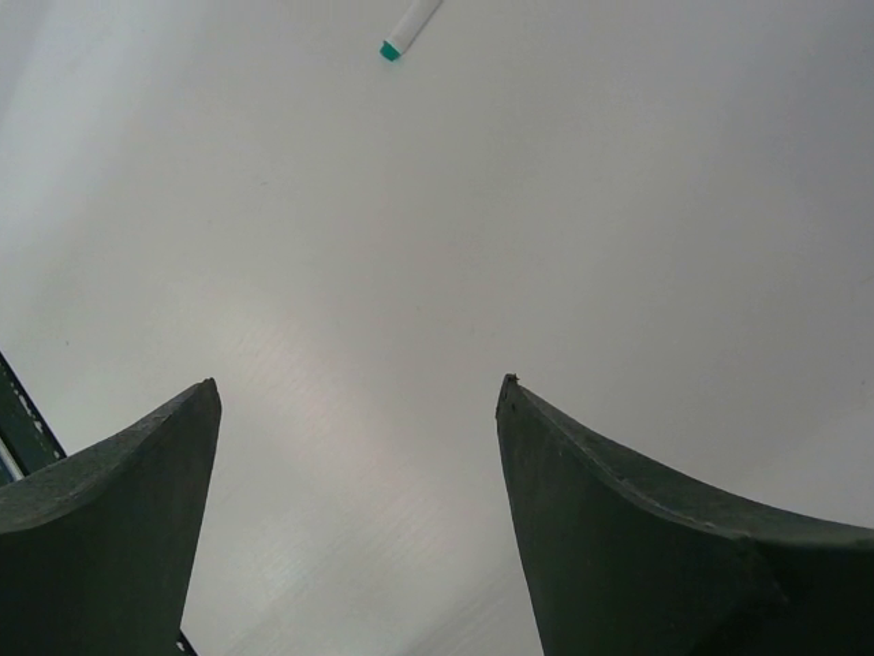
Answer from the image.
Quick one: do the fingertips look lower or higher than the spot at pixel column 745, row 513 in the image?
higher
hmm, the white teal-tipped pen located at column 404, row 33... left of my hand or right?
right
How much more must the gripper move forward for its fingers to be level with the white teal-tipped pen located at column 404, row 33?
approximately 26.3cm
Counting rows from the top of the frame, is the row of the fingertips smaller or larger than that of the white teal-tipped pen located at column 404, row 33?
larger
